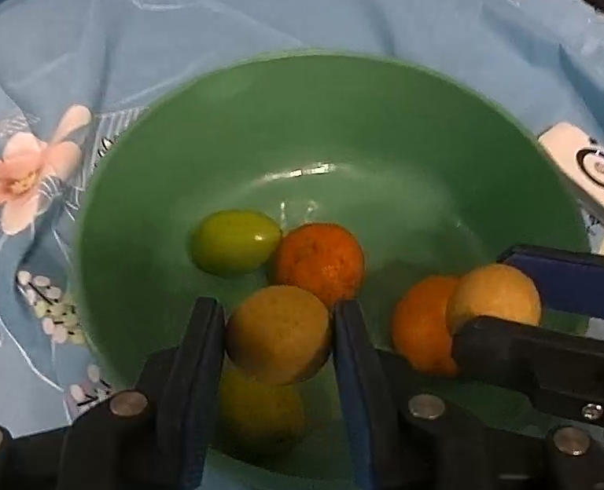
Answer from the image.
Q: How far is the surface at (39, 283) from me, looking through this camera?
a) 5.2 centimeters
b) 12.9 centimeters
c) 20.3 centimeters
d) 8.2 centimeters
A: c
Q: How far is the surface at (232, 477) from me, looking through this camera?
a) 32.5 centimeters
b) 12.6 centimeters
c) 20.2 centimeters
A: b
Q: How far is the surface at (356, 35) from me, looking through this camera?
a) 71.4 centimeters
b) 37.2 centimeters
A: b
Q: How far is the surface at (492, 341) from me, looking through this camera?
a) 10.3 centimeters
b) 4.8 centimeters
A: a
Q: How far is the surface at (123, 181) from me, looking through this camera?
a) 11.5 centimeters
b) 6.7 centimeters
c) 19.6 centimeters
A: c
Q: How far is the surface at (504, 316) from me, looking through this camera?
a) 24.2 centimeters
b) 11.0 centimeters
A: b
